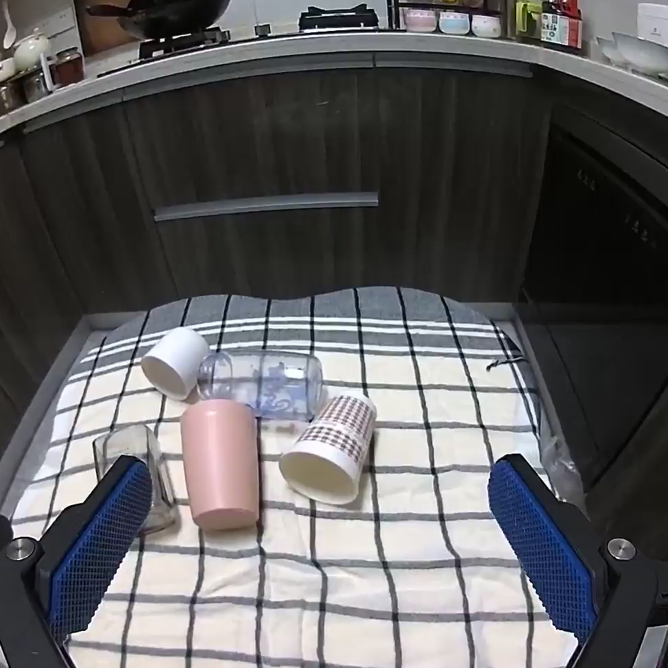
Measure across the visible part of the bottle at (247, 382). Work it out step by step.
Physical size ≈ 13.3 cm
Edge pixels: (197, 380), (322, 387)
Size in the image = √((322 − 197)² + (387 − 380)²) = 125 px
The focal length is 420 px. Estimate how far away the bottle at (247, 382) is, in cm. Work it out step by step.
Depth = focal length × physical size / size in the image = 420 × 13.3 / 125 = 44.7 cm
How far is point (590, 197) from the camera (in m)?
0.66
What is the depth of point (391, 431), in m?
0.43
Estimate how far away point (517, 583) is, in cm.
29.2
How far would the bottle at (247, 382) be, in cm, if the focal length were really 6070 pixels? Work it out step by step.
Depth = focal length × physical size / size in the image = 6070 × 13.3 / 125 = 645.8 cm
